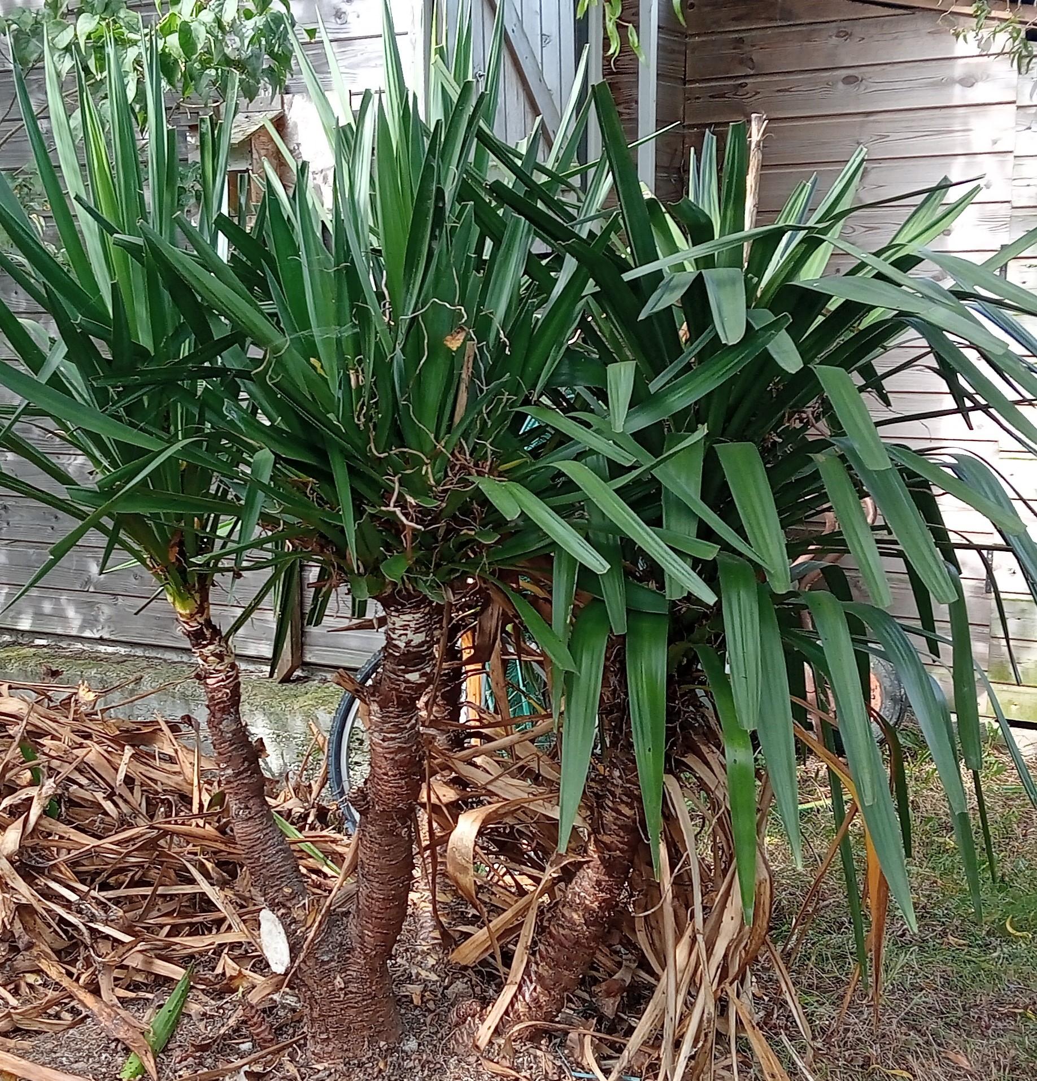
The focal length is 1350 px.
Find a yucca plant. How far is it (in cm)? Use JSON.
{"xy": [393, 416], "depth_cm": 195.4}
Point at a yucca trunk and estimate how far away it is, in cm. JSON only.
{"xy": [268, 842], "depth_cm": 238.9}
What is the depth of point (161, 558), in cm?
218.7
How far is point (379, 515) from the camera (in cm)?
202.4
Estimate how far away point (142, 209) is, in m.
2.164
